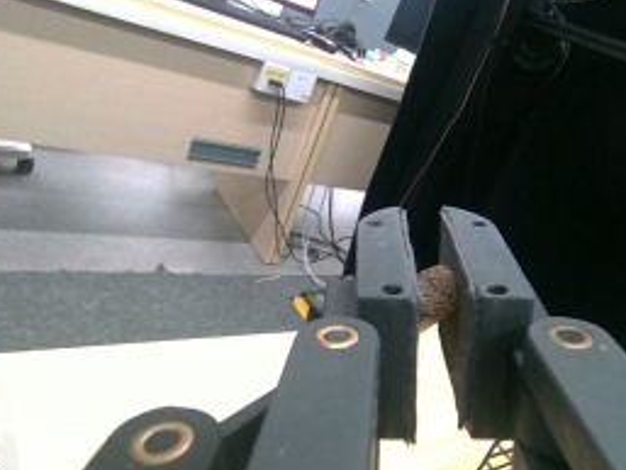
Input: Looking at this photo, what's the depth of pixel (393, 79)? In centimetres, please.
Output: 168.3 cm.
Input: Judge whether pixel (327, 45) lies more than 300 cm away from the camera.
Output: No.
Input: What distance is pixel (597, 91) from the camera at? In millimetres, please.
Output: 1283 mm.
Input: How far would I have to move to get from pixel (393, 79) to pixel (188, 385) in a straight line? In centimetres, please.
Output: 143.6 cm.
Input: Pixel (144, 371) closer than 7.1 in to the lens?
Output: No.
